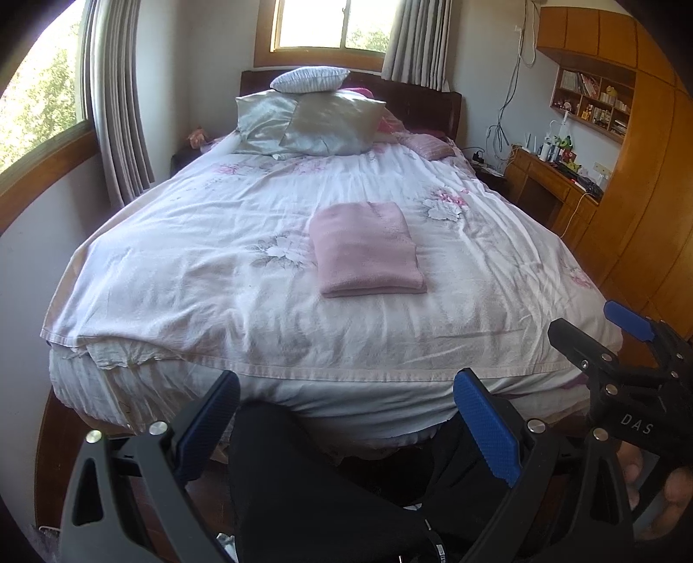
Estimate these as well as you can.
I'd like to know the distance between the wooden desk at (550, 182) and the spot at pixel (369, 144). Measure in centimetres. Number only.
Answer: 171.1
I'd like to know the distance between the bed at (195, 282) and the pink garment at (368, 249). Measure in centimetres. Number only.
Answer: 34.6
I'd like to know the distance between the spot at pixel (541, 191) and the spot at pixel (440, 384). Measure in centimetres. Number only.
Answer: 249.1
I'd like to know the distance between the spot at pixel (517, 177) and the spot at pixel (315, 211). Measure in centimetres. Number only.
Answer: 237.7
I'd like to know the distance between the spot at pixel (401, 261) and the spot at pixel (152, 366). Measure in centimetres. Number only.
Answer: 52.4
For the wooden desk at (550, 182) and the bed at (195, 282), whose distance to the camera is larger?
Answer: wooden desk
